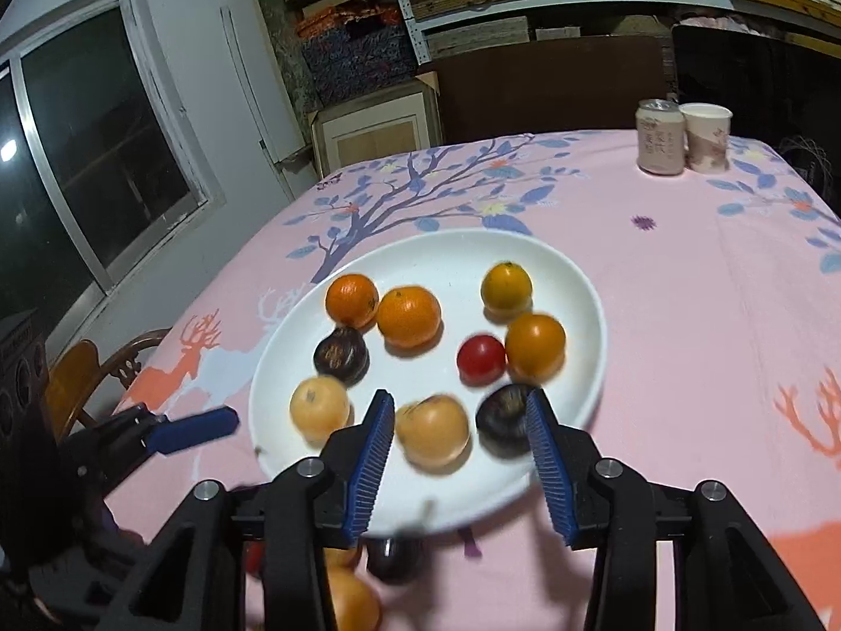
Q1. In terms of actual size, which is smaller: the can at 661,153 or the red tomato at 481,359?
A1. The red tomato.

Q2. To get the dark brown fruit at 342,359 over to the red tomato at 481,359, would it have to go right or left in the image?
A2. Right.

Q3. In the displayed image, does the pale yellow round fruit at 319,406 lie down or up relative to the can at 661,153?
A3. Down.

